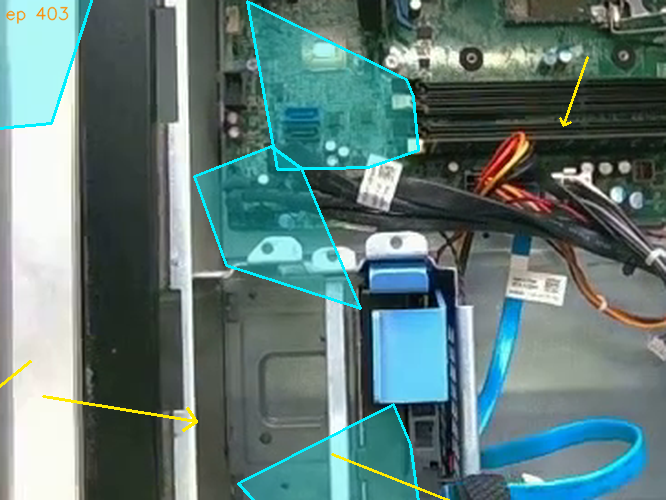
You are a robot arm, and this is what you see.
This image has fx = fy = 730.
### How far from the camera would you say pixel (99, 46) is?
Approx. 19.4 cm.

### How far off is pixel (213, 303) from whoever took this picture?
Approx. 33.7 cm.

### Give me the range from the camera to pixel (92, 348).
Approx. 19.2 cm.

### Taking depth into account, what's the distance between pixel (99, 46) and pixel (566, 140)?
Approx. 20.7 cm.

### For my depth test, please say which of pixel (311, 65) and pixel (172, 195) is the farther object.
Pixel (311, 65).

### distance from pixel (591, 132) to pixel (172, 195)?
Approx. 21.6 cm.

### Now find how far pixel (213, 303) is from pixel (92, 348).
Approx. 14.5 cm.

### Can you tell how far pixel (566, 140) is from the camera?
Approx. 31.8 cm.

